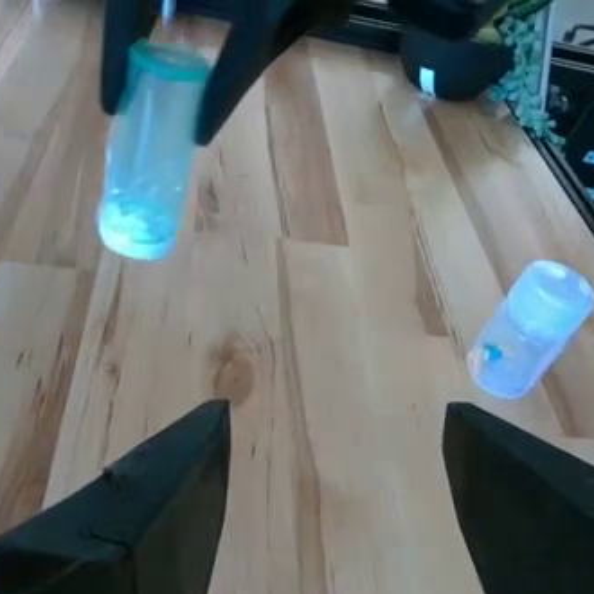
How much reach is still needed along the approach axis to get level with the blue bottle @ (549, 303)? (Unit: cm) Roughly is fine.
Answer:
About 13 centimetres.
how far left or right do the fingers have to go to be in line with the blue bottle @ (549, 303)
(Unit: cm) Roughly is fine.
Answer:
Right 9 centimetres.
